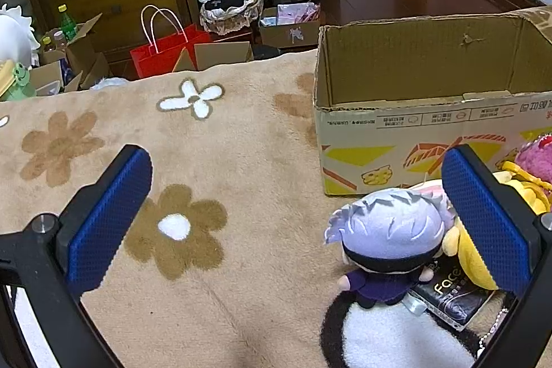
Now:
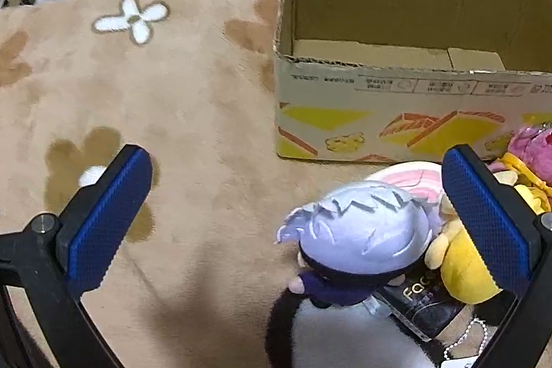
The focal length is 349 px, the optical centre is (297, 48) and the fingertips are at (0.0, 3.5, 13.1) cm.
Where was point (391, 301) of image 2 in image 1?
[425, 297]
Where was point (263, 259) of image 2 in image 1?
[317, 274]
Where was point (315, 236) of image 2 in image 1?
[352, 231]
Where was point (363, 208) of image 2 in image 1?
[384, 203]
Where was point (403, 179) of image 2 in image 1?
[425, 194]
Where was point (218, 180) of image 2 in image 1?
[276, 217]
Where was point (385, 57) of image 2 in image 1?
[402, 103]
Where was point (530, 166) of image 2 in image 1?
[527, 169]
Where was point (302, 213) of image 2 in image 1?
[341, 214]
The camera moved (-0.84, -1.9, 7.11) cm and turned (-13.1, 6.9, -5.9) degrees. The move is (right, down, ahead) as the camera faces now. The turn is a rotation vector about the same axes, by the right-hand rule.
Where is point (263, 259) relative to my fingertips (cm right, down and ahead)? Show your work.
Match in image 1: (317, 274)
Lens distortion: too large to triangulate
Depth by eye ≈ 20.5 cm
Right of the camera ≈ -2.3 cm
Down from the camera ≈ 14.4 cm
From the fingertips = (right, down, depth) - fingertips = (-2.3, 14.4, 20.5) - (0.0, 3.5, 13.1) = (-2.3, 10.9, 7.4) cm
Is that point where the fingertips would close? no
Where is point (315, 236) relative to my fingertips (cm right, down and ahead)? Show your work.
Match in image 1: (352, 231)
Lens distortion: large, but it has little effect on this depth
With the camera's turn undone = (352, 231) rotated by (13.1, -6.9, 5.9) degrees = (293, 140)
Parallax in y = 140 - 236 = -96 px
Pixels from centre = 140 - 48 = 92 px
Depth = (focal length * move down - pixels from centre * move ahead) / parallax = (349 * (-1.9) - 92 * 7.11) / (-96) = (-663.1 - 654.12) / (-96) = -1317.22 / (-96) = 13.7 cm
Right of the camera ≈ 0.8 cm
Down from the camera ≈ 8.2 cm
From the fingertips = (right, down, depth) - fingertips = (0.8, 8.2, 13.7) - (0.0, 3.5, 13.1) = (0.8, 4.7, 0.6) cm
Is that point where the fingertips would close? no
